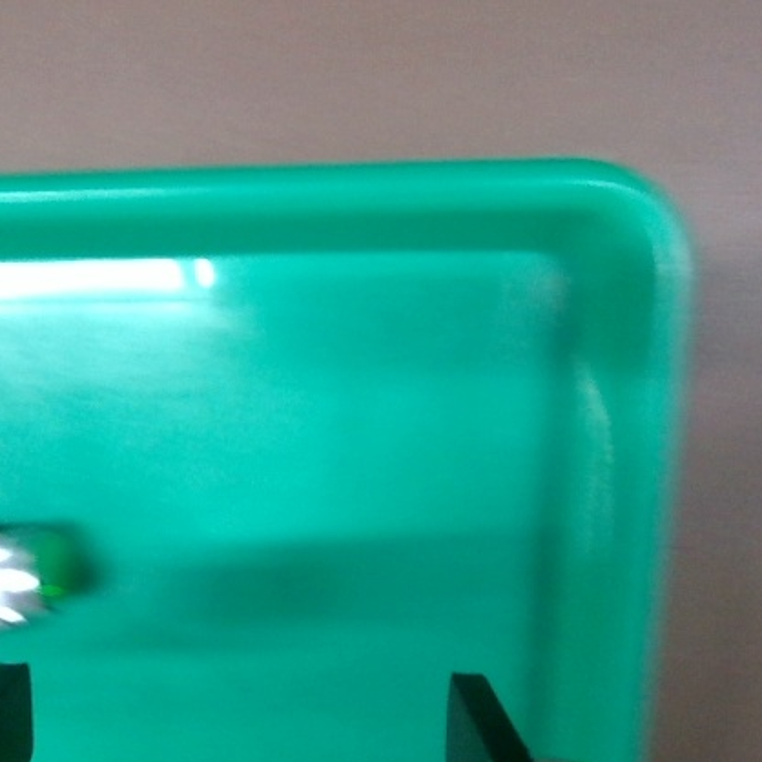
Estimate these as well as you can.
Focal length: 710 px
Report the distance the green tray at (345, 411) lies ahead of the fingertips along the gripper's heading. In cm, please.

5.6 cm

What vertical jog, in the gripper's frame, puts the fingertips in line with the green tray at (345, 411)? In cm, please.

6.8 cm up

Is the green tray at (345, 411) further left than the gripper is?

no

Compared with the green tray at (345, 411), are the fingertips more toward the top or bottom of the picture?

bottom

